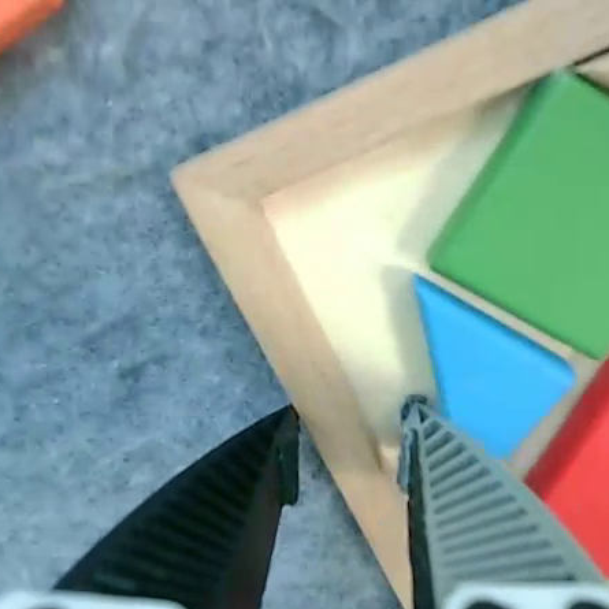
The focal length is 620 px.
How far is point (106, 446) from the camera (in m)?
0.131
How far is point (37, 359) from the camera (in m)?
0.122
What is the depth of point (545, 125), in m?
0.091
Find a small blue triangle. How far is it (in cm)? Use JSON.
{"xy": [489, 371], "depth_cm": 11.3}
